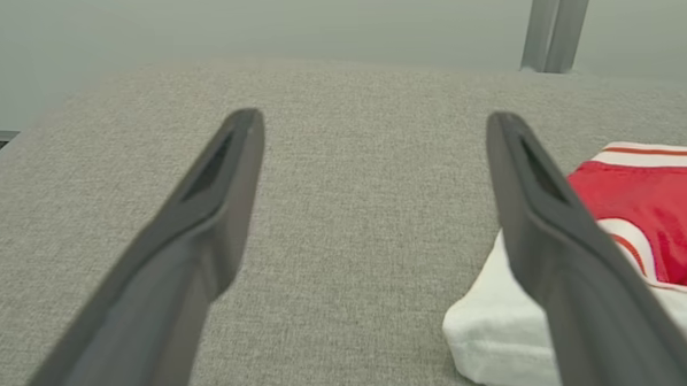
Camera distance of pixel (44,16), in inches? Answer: The camera is 32 inches from pixel (44,16).
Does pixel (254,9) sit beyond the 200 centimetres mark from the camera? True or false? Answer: false
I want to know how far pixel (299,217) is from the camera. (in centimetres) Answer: Around 32 centimetres.
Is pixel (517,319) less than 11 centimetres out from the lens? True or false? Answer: false
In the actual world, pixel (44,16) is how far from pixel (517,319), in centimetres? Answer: 83 centimetres
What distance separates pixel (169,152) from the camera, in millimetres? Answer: Close to 374 millimetres.
